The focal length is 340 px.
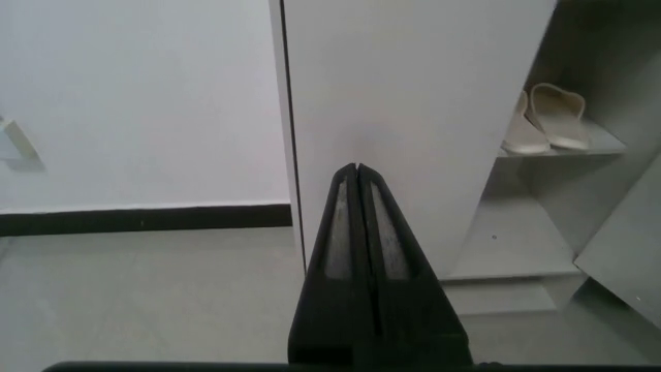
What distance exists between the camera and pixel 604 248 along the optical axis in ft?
1.619

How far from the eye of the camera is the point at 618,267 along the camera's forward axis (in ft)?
1.595

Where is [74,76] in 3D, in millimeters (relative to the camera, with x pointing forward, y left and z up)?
(549, 416, 185)

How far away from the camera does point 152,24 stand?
50.4 centimetres

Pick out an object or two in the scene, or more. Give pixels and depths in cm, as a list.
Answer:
- closed door (414,103): 32.6 cm
- cream slippers (545,118): 49.0 cm

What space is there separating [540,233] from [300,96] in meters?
0.524

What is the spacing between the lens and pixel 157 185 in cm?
70.0

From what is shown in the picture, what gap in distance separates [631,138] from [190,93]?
0.665 meters

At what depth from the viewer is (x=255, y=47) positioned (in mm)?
531

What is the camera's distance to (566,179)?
0.577 meters

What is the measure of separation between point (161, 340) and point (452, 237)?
531mm

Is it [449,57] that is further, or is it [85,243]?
[85,243]

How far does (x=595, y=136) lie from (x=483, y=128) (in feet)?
0.839

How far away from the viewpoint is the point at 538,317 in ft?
2.083

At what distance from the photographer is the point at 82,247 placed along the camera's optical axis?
746 mm

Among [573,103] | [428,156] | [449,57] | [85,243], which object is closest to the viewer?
[449,57]

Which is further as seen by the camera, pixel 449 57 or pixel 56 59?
pixel 56 59

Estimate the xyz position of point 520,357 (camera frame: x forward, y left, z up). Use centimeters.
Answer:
(58.3, -33.2, -29.0)
